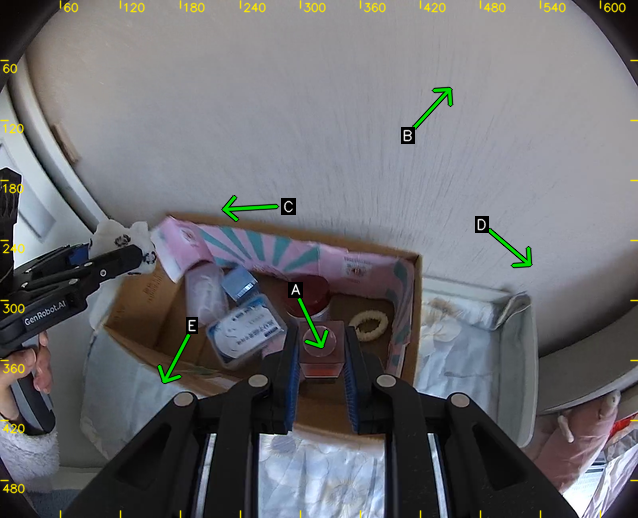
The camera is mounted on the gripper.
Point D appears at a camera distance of twenty centimetres.
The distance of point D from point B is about twenty-one centimetres.
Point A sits eleven centimetres from the camera.
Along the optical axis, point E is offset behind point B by fifteen centimetres.
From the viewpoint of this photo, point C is twenty-six centimetres away.
